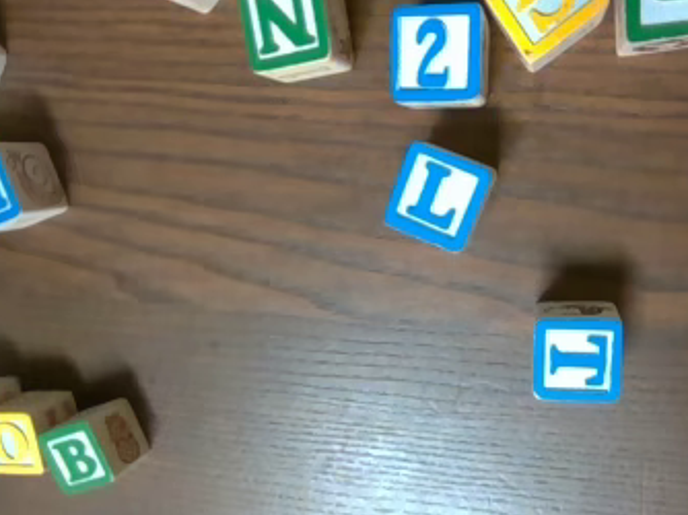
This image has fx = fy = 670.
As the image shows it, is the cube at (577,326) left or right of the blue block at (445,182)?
right
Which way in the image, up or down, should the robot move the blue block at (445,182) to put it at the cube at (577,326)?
down
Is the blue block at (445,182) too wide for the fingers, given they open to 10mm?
yes
